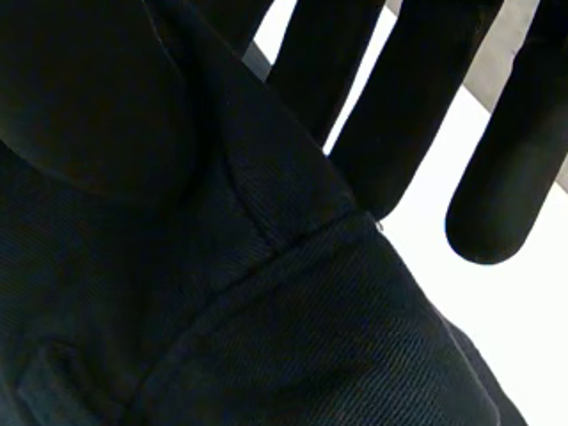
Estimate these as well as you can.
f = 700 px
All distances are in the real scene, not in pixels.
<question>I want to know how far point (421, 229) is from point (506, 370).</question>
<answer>10.1 centimetres.</answer>
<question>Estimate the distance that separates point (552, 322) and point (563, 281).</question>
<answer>6.9 centimetres.</answer>
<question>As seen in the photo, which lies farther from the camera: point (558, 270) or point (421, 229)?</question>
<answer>Point (558, 270).</answer>
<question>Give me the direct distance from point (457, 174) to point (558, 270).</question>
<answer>10.4 centimetres.</answer>
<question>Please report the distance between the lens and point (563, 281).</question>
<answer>51.9 centimetres.</answer>
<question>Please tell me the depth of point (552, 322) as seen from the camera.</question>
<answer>46.0 centimetres.</answer>
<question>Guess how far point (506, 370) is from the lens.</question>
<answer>38.6 centimetres.</answer>
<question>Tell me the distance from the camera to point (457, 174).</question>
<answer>53.9 centimetres.</answer>
